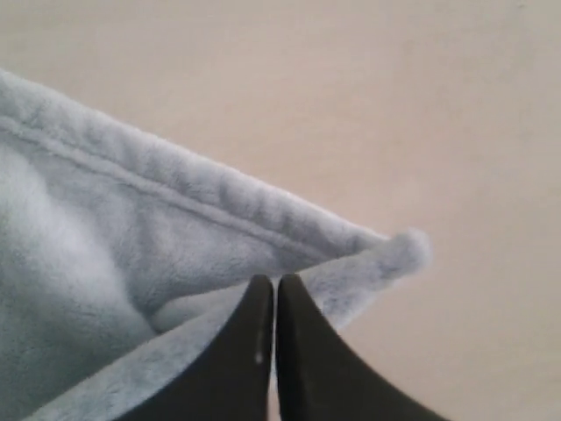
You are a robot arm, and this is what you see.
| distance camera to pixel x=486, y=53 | 20 centimetres |
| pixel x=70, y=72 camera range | 18 centimetres |
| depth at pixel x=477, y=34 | 20 centimetres |
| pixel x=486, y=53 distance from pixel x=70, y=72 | 18 centimetres |
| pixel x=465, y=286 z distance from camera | 19 centimetres |
